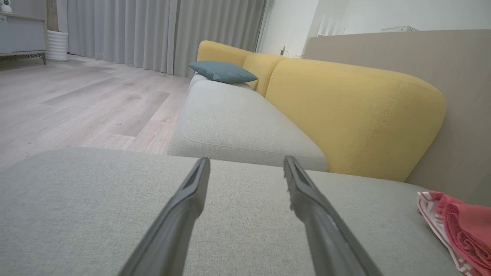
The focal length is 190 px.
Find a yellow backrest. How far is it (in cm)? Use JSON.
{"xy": [367, 111], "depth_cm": 61.9}
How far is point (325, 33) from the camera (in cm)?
164.1
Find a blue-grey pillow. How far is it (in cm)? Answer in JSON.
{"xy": [224, 72], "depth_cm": 157.4}
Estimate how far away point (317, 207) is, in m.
0.071
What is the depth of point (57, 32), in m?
2.194
